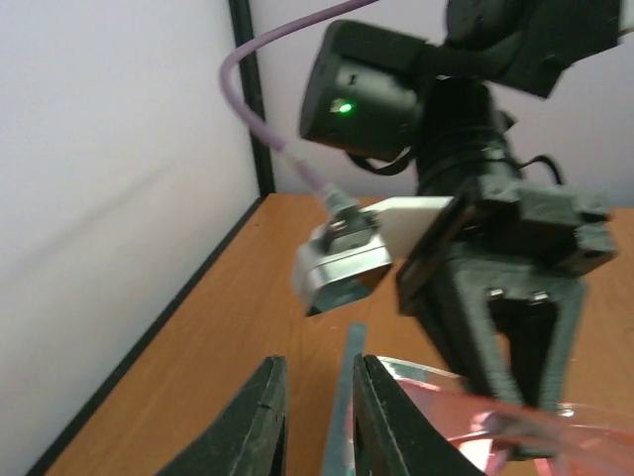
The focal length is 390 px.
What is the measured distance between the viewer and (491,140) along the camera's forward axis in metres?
0.212

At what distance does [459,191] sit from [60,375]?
42.1cm

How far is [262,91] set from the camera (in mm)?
764

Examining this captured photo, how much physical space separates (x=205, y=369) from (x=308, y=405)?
12.8 cm

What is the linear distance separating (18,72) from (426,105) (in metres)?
0.346

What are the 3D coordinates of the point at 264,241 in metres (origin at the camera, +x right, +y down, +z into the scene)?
(-0.083, 0.004, 0.662)

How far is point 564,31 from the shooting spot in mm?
181

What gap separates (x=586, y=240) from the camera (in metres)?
0.160

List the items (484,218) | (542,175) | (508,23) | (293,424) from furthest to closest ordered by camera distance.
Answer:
(542,175) → (293,424) → (508,23) → (484,218)

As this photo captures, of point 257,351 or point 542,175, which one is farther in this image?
point 542,175

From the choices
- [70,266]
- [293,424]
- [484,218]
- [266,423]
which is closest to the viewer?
[266,423]

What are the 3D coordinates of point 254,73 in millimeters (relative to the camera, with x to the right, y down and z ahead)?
(-113, -314, 733)

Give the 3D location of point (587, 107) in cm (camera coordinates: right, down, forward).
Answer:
(45.1, -21.7, 63.1)

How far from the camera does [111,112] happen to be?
0.435m

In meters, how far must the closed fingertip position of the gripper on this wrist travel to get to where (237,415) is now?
0.034

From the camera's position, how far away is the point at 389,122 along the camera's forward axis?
21.1 cm

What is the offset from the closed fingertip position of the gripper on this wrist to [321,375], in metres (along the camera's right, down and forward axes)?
(0.007, 0.111, 0.320)

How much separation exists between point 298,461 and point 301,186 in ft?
1.934

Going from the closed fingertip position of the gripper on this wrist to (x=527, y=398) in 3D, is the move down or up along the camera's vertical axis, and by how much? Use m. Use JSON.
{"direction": "down", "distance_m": 0.033}

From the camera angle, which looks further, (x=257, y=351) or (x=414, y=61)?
(x=257, y=351)

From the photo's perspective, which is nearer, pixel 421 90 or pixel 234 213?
pixel 421 90

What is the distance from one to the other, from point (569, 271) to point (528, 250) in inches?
0.84

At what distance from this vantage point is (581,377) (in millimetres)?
386

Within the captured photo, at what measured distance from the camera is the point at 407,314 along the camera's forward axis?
210 millimetres

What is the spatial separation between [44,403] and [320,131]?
0.380 meters

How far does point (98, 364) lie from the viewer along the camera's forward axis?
17.25 inches

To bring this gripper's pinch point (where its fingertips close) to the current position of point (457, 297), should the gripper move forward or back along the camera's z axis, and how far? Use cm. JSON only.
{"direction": "forward", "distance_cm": 7.1}
